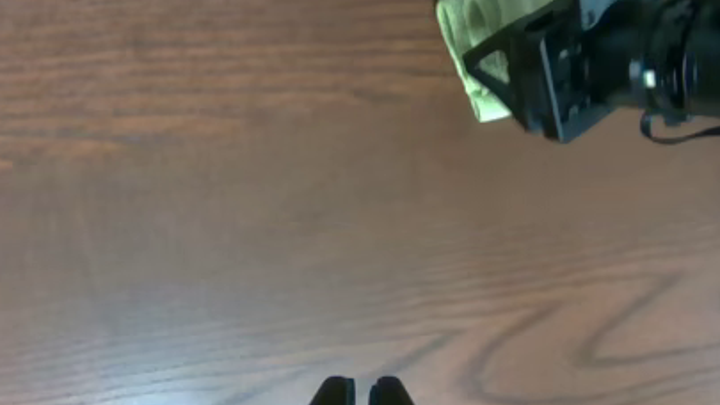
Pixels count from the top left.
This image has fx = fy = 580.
the spot at pixel column 381, row 141 / the spot at pixel column 265, row 210 distance (millimeters): 100
the spot at pixel column 381, row 141 depth from viewpoint (millimeters): 433
true distance the spot at pixel column 477, row 34 to the spot at pixel column 86, row 251 (millimeters): 316
lens-to-spot at pixel column 136, row 167 distance (millimeters): 402
the spot at pixel column 86, row 251 z-depth (millimeters): 393
lens-to-spot at pixel column 400, row 96 distance (millimeters): 437
the spot at pixel column 136, row 167 ↔ the spot at pixel column 320, row 359 distance (millimeters): 189
